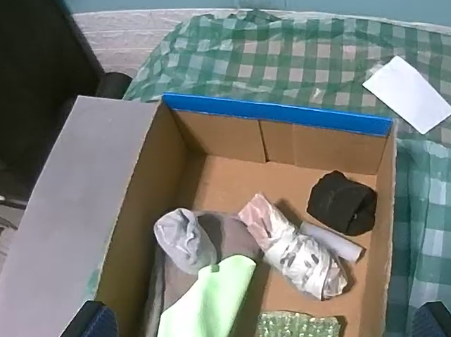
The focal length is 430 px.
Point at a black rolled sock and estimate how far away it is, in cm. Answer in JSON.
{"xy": [342, 203], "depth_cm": 40.9}
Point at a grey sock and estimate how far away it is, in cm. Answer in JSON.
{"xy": [183, 237], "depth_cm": 38.6}
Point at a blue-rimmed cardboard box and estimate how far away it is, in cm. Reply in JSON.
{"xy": [285, 119], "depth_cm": 40.5}
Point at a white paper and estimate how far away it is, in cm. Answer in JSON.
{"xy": [409, 93], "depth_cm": 89.6}
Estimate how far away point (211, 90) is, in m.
0.953
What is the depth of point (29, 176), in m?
1.019
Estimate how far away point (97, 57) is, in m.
1.244
